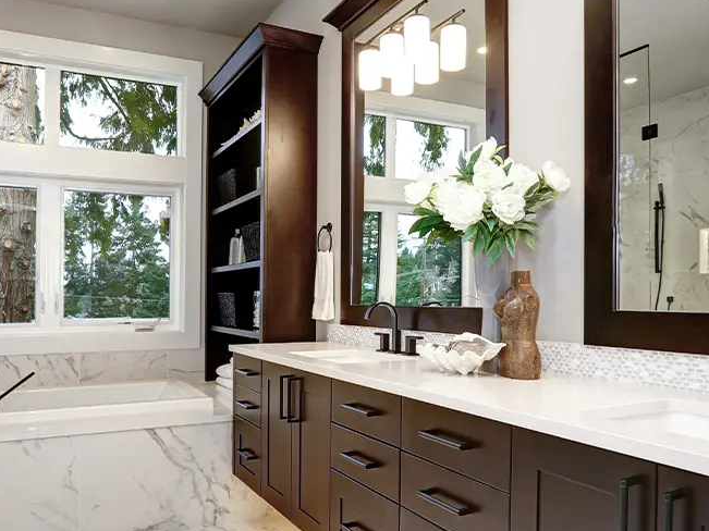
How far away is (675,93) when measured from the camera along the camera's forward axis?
5.06 feet

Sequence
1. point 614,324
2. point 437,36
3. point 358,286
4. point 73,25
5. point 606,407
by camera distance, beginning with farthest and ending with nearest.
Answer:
1. point 73,25
2. point 358,286
3. point 437,36
4. point 614,324
5. point 606,407

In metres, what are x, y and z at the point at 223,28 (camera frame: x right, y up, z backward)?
(-0.83, 1.51, -4.08)

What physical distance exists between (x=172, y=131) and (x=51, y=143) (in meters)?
0.73

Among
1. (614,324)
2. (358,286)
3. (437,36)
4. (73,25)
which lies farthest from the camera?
(73,25)

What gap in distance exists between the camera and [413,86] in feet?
8.11

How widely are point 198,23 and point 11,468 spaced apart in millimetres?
2766

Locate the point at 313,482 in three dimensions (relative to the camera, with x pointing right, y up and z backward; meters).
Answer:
(-0.14, -0.70, -2.07)

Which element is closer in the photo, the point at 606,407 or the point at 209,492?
the point at 606,407

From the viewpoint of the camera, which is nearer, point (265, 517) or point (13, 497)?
point (13, 497)

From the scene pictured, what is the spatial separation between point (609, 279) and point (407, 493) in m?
0.73

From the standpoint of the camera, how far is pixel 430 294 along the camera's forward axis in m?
2.35

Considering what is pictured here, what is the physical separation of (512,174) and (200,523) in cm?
214

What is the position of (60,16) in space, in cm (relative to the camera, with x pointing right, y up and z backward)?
(-173, 146, -371)

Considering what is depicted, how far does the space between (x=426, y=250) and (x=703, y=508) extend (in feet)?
4.86

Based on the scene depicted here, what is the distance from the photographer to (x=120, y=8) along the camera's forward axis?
3748mm

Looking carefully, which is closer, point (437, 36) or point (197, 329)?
point (437, 36)

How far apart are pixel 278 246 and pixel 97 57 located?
70.9 inches

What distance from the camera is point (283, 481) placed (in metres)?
2.30

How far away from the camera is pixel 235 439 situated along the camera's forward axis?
114 inches

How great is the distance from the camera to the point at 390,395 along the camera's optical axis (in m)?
1.64

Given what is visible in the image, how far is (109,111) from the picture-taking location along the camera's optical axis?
3900mm

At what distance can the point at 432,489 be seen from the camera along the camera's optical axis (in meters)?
1.49
